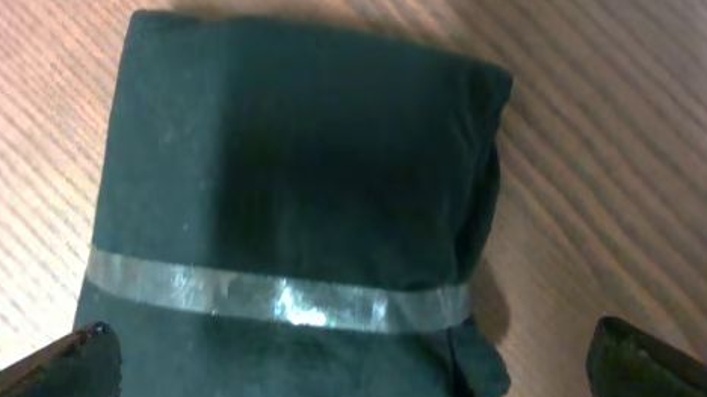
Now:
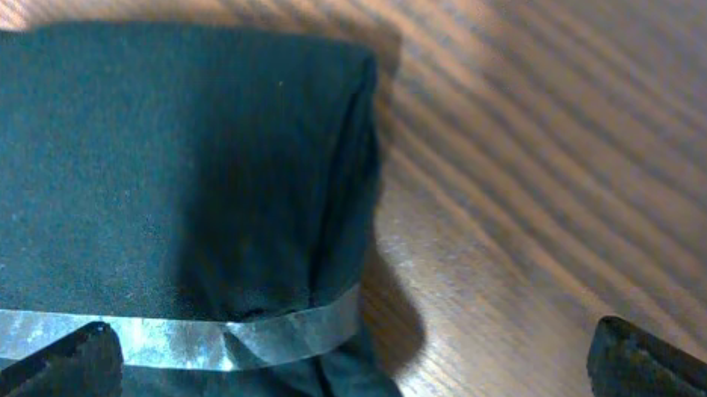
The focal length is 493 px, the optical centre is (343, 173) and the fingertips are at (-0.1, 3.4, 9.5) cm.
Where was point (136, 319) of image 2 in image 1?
[311, 283]
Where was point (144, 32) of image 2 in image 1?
[324, 36]
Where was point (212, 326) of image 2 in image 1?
[380, 294]
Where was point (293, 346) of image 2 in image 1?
[437, 317]
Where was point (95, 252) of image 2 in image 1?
[277, 225]
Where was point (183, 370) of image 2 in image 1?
[349, 331]
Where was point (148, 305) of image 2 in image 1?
[323, 272]
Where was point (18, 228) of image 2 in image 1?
[204, 197]
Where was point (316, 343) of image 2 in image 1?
[452, 316]
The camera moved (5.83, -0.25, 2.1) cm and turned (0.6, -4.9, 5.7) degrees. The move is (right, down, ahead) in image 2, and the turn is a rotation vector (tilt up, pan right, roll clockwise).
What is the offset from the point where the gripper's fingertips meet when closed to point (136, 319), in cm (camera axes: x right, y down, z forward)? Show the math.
Same point in image 1: (311, 283)
Lens distortion: small
With the camera's turn undone = (311, 283) rotated by (-0.6, 4.9, -5.7) degrees = (364, 289)
Parallax in x = 364 - 136 = 228 px
Pixels from centre = 364 - 343 = 21 px
Depth = (focal length · move right - pixels from centre · move ahead) / parallax = (493 · 5.83 - 21 · 2.1) / 228 = (2874.19 - 44.1) / 228 = 2830.09 / 228 = 12.4 cm
Right of the camera = (x - centre x) · depth / focal length = (136 - 343) · 12.4 / 493 = -5.2 cm
Down from the camera = (y - centre y) · depth / focal length = (319 - 173) · 12.4 / 493 = 3.7 cm
Offset = (right, down, depth) - fingertips = (-5.2, 3.7, 12.4) - (-0.1, 3.4, 9.5) = (-5.1, 0.3, 2.9) cm
Between the fingers? no
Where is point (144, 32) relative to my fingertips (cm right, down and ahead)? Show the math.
Same point in image 1: (324, 36)
Lens distortion: small
With the camera's turn undone = (324, 36) rotated by (-0.6, 4.9, -5.7) degrees = (353, 42)
Parallax in x = 353 - 144 = 209 px
Pixels from centre = 353 - 343 = 10 px
Depth = (focal length · move right - pixels from centre · move ahead) / parallax = (493 · 5.83 - 10 · 2.1) / 209 = (2874.19 - 21) / 209 = 2853.19 / 209 = 13.7 cm
Right of the camera = (x - centre x) · depth / focal length = (144 - 343) · 13.7 / 493 = -5.5 cm
Down from the camera = (y - centre y) · depth / focal length = (32 - 173) · 13.7 / 493 = -3.9 cm
Offset = (right, down, depth) - fingertips = (-5.5, -3.9, 13.7) - (-0.1, 3.4, 9.5) = (-5.4, -7.3, 4.2) cm
Between the fingers? no
